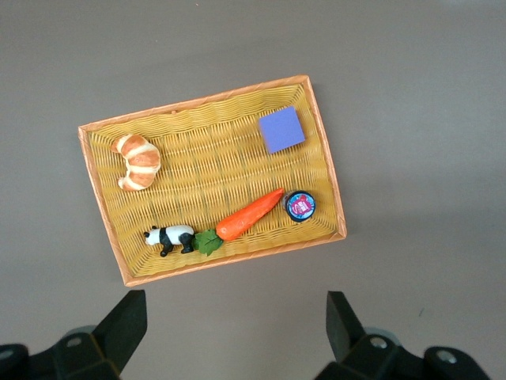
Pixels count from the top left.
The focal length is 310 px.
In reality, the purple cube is 6.2 cm wide.
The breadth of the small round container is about 4.9 cm.
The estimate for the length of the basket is 39.5 cm.
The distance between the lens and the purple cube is 50.4 cm.
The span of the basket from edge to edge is 27.9 cm.
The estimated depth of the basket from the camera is 57.0 cm.
